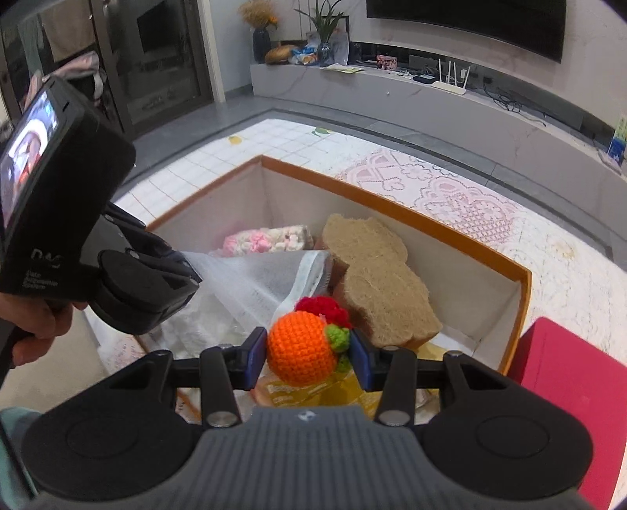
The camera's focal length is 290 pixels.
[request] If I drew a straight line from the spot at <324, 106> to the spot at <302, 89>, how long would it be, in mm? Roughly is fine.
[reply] 217
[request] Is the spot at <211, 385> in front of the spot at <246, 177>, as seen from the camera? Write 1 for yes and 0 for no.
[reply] 1
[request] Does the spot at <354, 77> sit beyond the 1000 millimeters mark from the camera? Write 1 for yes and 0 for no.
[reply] 1
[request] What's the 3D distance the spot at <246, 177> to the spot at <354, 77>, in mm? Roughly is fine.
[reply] 1630
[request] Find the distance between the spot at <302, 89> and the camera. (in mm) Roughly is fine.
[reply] 1802
